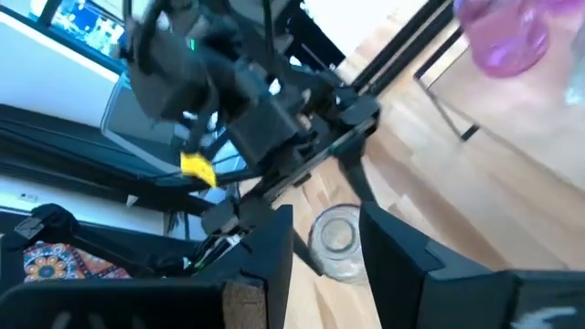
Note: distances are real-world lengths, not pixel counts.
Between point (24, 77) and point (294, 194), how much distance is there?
136.10 inches

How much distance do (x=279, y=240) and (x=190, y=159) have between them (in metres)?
0.162

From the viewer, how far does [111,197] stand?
2.839 meters

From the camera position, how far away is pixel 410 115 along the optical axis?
56.3 cm

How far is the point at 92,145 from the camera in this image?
3.054 metres

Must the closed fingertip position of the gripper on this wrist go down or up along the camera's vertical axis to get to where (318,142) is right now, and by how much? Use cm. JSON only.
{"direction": "up", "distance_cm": 3.9}

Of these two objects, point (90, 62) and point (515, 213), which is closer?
point (515, 213)

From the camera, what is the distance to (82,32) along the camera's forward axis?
9.583 ft

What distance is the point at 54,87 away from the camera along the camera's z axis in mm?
2927

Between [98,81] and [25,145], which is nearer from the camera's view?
[25,145]

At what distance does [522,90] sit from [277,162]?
0.857ft

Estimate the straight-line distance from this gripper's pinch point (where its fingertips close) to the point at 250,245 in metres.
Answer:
0.043

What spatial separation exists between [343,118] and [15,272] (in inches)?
27.46

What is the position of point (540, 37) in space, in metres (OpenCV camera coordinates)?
(0.234, -0.123, 0.284)

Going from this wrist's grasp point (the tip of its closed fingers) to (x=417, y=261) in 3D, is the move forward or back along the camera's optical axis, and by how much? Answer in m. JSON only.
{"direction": "back", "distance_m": 0.045}

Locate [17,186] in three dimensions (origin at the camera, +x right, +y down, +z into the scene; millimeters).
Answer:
(-2300, 177, 2407)

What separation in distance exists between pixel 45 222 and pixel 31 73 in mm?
3117

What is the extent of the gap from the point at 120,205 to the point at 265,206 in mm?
3121

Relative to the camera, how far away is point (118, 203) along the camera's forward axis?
2854mm

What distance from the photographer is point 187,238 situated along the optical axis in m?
2.756

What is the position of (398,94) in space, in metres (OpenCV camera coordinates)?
(0.202, -0.144, 0.603)

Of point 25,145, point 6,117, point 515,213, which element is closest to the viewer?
point 515,213

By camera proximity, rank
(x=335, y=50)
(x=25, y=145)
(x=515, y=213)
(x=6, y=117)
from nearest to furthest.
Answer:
(x=515, y=213)
(x=25, y=145)
(x=335, y=50)
(x=6, y=117)

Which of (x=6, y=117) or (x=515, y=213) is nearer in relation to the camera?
(x=515, y=213)

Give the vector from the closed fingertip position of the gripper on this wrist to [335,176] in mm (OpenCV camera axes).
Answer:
(67, 6, 526)

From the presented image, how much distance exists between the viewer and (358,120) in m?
0.247

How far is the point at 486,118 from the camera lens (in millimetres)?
314
